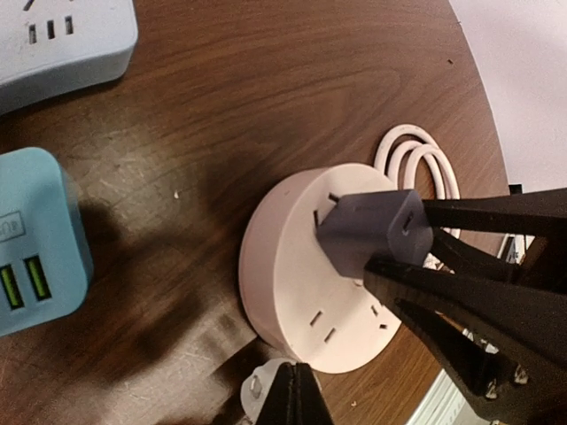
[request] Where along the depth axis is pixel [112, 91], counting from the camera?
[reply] Approximately 3.8 in.
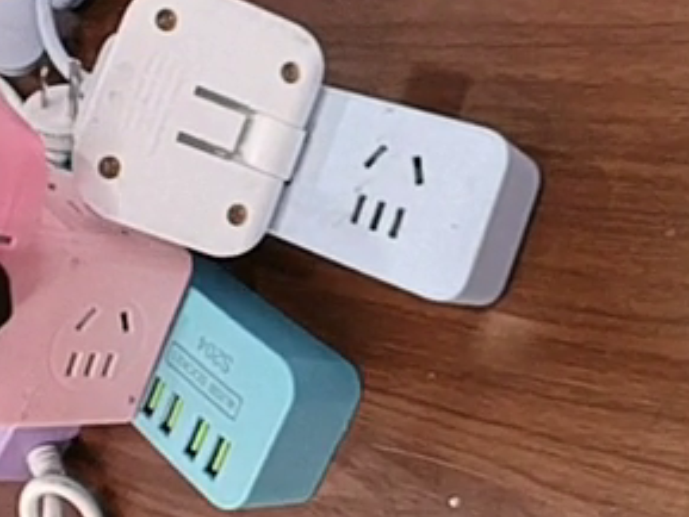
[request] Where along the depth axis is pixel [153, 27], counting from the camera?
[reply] Approximately 7.7 in.
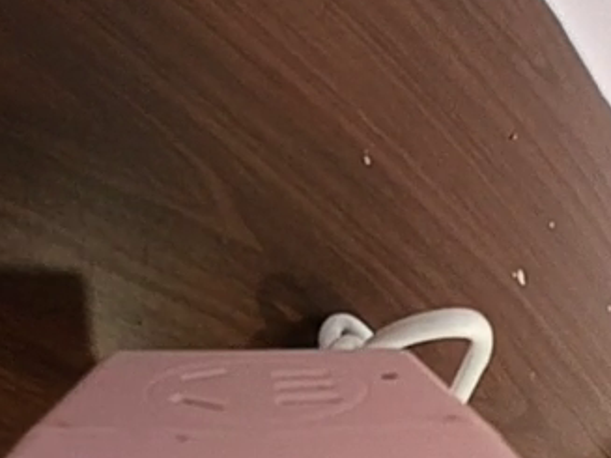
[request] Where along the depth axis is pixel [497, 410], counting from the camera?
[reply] Approximately 11.6 in.
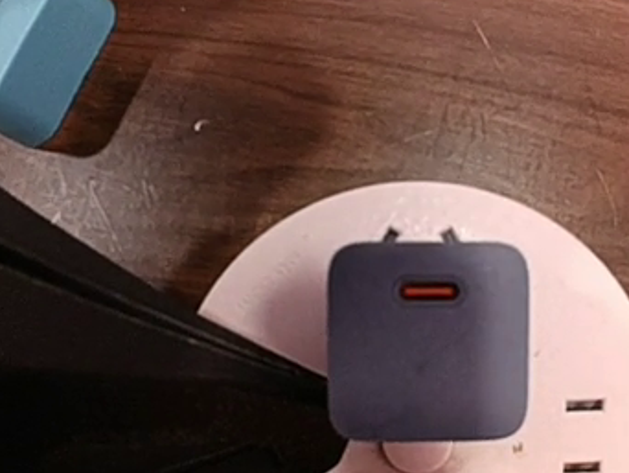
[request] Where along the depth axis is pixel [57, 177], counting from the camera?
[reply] Approximately 6.5 in.
